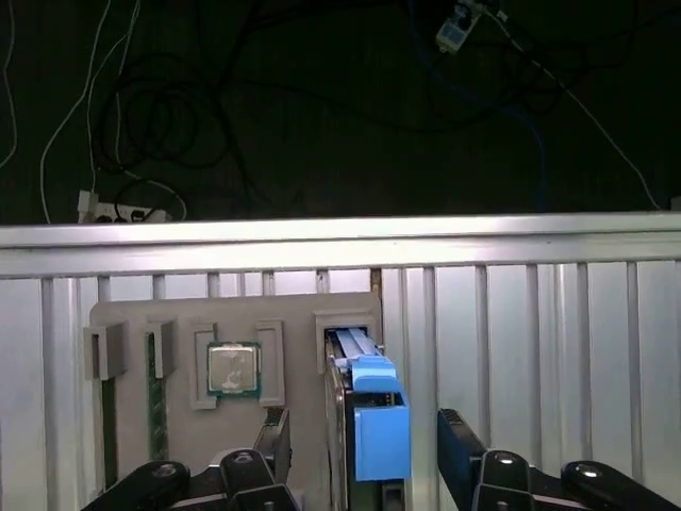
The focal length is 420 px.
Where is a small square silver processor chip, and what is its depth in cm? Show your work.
Location: (232, 371)
Endpoints: (206, 369), (260, 369)
Span in the image = 260 - 206 = 54 px
Real span ≈ 3.6 cm
Depth = focal length · real span / span in the image = 420 · 3.6 / 54 = 28.0 cm
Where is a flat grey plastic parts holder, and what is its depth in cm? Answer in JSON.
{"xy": [299, 320], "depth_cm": 30.1}
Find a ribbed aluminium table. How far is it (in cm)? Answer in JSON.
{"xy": [532, 341], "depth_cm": 31.9}
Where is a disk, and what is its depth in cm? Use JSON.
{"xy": [380, 441], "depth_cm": 15.3}
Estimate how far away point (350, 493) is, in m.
0.15
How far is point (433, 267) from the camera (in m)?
0.32
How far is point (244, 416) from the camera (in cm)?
29.7
